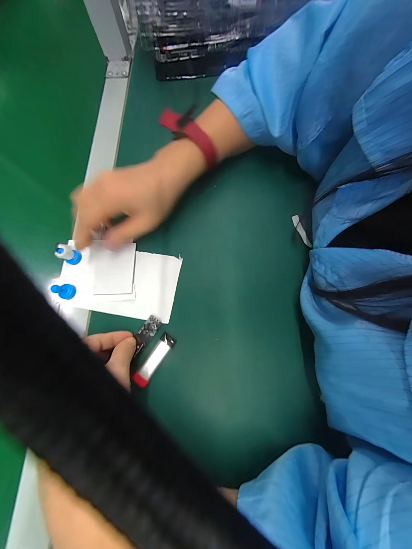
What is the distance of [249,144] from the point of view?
0.246 metres

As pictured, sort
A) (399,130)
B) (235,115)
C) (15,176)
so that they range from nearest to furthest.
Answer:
1. (399,130)
2. (235,115)
3. (15,176)

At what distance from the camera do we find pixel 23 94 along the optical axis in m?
0.642

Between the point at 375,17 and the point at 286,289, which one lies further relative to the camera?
the point at 286,289

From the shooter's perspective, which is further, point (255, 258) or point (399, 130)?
point (255, 258)

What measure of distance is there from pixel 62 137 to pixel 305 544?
46.57 inches

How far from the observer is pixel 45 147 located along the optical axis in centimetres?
74.6

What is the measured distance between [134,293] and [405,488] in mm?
247

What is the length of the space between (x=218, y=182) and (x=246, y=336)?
0.219 meters

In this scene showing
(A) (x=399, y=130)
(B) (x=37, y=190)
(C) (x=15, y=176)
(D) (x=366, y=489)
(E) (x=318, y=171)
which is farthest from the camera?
(B) (x=37, y=190)

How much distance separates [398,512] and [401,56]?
26.8cm

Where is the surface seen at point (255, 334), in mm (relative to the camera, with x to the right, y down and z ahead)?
(70, 85, 270)

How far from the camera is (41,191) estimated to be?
65.8cm

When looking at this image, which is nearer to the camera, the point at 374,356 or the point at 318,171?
the point at 374,356

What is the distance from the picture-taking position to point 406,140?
0.132 metres

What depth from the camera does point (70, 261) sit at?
0.238 m

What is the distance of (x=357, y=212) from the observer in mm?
170

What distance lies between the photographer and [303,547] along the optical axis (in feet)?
0.378

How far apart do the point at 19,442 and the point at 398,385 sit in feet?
2.188

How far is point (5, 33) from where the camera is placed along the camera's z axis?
1.871 ft

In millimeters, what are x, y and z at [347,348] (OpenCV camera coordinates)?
(103, 54, 139)

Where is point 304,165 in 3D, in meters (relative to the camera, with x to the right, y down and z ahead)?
(0.127, -0.140, 0.245)

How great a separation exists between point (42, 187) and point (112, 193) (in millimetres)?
709
